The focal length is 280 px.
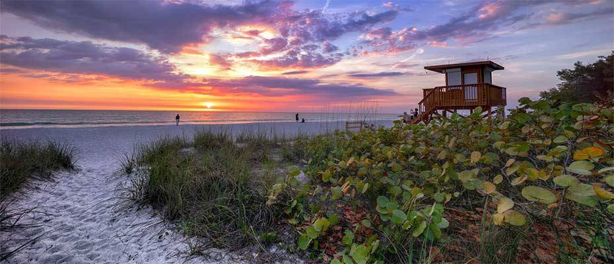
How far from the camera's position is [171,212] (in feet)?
11.0

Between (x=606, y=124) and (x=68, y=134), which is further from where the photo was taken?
(x=68, y=134)

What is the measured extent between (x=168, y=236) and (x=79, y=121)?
37.4 m

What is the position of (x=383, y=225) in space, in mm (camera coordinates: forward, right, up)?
(2670, 725, -880)

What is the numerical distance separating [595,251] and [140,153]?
22.7ft

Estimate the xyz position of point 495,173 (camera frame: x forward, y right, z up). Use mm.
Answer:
(2881, 1916, -426)

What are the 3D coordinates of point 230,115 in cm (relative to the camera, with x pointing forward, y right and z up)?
(7056, -1899, 419)

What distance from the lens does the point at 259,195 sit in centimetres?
335

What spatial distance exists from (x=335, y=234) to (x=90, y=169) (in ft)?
18.8

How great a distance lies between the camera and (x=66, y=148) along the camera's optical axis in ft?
21.2

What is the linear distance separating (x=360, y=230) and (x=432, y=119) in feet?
6.96

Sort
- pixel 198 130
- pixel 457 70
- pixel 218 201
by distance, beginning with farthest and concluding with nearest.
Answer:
pixel 457 70 → pixel 198 130 → pixel 218 201

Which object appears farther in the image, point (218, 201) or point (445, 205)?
point (218, 201)

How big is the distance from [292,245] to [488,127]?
85.0 inches

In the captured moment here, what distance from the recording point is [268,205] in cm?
313

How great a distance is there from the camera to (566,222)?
2.00 m

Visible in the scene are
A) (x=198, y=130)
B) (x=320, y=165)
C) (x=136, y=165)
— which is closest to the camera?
(x=320, y=165)

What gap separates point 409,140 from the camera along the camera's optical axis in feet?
10.5

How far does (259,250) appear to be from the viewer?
2.66 meters

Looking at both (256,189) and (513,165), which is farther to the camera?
(256,189)

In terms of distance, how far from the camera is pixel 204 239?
2869mm

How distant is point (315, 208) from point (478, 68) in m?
15.1

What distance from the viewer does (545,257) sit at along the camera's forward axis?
6.23 ft
